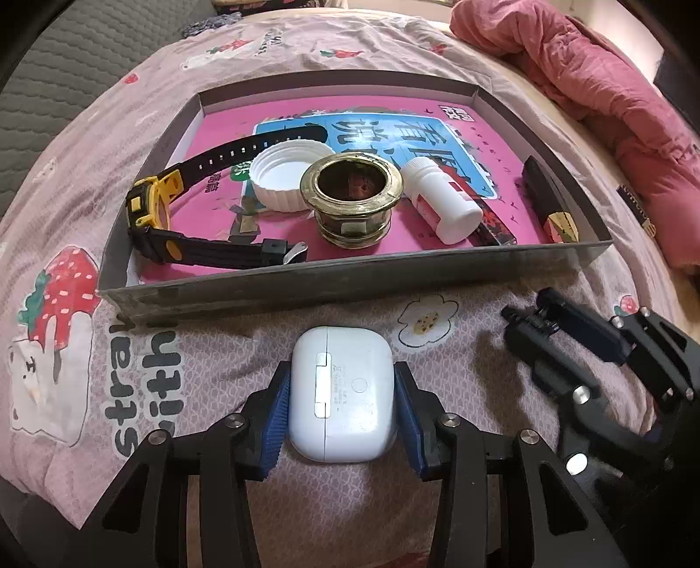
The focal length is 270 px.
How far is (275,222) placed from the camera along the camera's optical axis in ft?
0.46

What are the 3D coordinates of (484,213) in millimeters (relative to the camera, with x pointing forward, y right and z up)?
(132, 78, 48)

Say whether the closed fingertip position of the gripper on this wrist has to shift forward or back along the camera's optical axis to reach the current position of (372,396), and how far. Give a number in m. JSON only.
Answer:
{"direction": "back", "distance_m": 0.033}

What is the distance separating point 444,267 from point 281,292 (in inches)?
2.67

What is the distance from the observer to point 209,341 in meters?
0.11

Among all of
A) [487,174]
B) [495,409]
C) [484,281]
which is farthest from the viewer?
[487,174]

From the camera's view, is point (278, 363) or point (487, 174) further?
point (487, 174)

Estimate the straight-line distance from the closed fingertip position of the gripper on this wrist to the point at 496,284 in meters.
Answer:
0.10

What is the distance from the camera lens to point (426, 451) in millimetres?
68

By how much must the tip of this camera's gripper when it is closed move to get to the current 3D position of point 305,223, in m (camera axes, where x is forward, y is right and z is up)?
(0.009, -0.021, 0.075)

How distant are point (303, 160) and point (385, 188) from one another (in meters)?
0.07

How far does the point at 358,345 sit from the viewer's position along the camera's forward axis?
11.0cm

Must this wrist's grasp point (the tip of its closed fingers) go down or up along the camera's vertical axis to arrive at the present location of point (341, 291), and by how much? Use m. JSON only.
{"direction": "up", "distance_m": 0.038}

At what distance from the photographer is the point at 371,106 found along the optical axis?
20.4 cm

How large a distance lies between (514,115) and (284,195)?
0.24m

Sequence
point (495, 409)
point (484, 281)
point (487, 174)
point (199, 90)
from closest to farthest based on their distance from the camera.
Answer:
point (495, 409)
point (484, 281)
point (487, 174)
point (199, 90)

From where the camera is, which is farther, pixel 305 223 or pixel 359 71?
pixel 359 71

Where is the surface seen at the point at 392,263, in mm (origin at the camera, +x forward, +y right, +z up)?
(98, 17, 13)

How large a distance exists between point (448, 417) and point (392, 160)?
159 millimetres

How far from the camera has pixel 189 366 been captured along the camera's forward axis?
0.358 ft

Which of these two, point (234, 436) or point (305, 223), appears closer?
point (234, 436)

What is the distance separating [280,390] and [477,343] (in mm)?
96

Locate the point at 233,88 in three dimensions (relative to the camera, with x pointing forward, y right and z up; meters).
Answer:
(0.187, -0.109, 0.206)

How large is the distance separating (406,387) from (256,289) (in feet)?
0.23

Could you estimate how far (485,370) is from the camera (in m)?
0.12

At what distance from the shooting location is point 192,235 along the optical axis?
135mm

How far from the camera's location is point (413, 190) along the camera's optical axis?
13.1 centimetres
